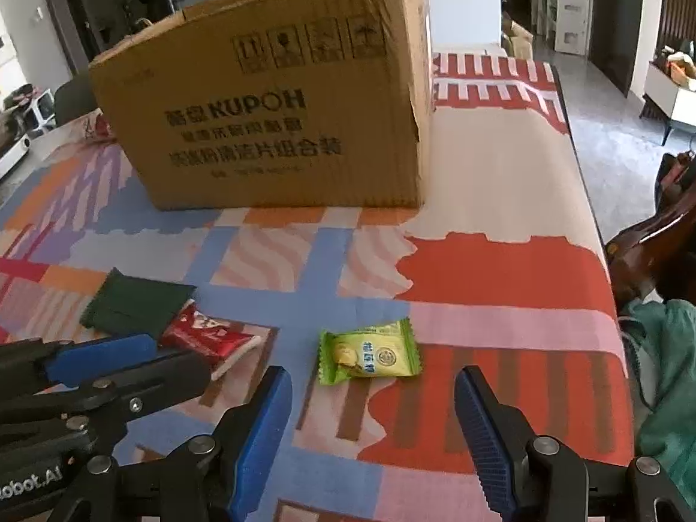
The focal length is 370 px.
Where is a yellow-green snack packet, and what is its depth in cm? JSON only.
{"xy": [385, 349], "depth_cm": 16.3}
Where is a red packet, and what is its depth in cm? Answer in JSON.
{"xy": [199, 332], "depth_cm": 17.2}
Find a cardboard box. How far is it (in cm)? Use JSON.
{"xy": [289, 91], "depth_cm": 18.0}
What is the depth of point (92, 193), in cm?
34.6
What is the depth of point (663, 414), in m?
0.23
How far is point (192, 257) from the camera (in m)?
0.24
